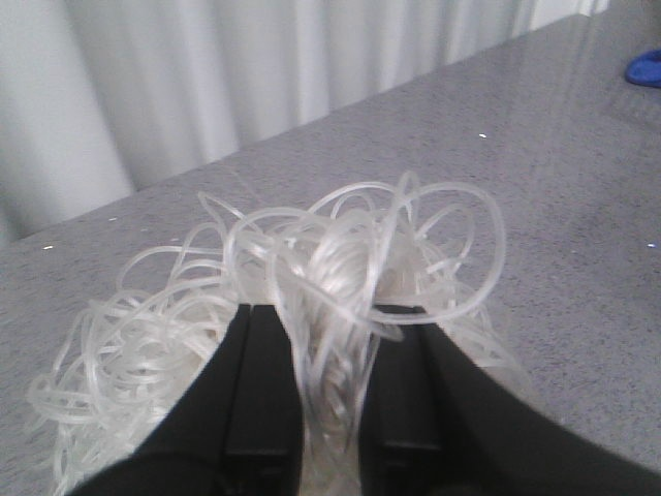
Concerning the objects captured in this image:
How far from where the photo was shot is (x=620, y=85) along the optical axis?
27.29 inches

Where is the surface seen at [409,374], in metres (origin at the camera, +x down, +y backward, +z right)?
(0.027, -0.092, 0.014)

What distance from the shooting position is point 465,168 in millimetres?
563

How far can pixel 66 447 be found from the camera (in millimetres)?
338

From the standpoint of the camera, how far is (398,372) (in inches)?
3.64

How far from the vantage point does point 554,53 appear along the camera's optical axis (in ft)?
2.57

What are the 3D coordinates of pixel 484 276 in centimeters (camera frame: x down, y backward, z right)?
(4.5, -44.1, 13.3)

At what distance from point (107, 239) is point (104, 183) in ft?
0.21

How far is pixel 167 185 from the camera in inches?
22.33

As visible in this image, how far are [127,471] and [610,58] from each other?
0.87 metres

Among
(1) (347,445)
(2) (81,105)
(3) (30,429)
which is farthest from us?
(2) (81,105)

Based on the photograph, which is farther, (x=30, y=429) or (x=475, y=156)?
(x=475, y=156)

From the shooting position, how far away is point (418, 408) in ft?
0.28

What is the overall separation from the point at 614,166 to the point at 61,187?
582 millimetres

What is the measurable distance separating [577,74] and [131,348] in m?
0.71

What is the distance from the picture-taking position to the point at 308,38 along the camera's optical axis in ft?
1.93

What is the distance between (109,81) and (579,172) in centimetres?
49.1

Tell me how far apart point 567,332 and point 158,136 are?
0.45 metres

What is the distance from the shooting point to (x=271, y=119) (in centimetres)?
62.7

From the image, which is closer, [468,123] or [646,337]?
[646,337]

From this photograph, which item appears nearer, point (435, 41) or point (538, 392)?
point (538, 392)

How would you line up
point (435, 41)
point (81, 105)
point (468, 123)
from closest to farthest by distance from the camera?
point (81, 105)
point (468, 123)
point (435, 41)

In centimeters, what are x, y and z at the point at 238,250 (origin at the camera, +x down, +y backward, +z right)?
(1.0, -19.3, -3.6)
